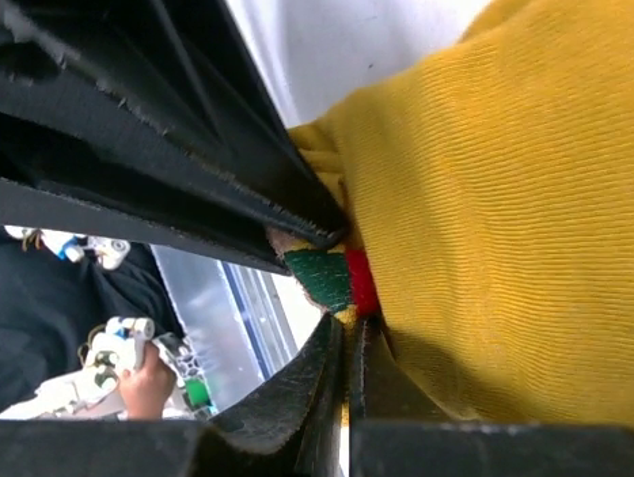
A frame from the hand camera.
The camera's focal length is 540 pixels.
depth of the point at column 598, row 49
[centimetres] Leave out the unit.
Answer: 7.0
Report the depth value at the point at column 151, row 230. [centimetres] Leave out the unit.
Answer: 13.1
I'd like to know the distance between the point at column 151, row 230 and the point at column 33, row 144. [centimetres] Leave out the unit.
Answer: 3.0
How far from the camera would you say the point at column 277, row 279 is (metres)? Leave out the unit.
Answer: 0.273
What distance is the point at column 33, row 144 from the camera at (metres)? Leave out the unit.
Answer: 0.119
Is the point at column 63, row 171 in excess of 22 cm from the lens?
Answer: no
